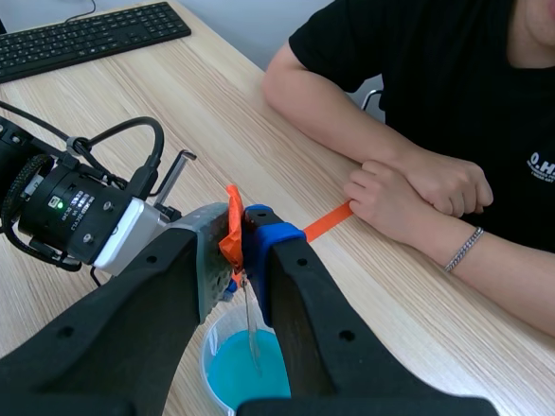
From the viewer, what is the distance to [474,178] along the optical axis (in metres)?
0.471

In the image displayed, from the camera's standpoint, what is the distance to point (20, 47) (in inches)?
24.76

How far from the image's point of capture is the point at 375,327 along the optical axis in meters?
0.411

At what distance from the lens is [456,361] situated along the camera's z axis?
396 mm

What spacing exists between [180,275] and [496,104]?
492mm

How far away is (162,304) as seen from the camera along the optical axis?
0.277 feet

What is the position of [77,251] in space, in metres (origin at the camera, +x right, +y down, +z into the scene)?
(-0.112, 0.024, 0.205)

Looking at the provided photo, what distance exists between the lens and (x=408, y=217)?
458 millimetres

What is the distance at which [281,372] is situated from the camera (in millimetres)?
357

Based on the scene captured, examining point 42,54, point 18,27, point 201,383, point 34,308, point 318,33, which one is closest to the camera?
point 201,383

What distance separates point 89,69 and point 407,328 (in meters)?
0.646

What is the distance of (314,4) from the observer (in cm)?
80.5

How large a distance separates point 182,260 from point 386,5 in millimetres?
498

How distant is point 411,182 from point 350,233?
0.325 feet

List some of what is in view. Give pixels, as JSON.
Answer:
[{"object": "orange-red clip", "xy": [232, 229]}, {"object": "sheet", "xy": [251, 330]}]

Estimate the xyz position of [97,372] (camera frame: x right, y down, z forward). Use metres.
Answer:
(-0.031, 0.028, 0.062)

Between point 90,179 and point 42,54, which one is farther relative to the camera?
point 42,54

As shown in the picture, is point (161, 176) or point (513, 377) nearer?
point (513, 377)
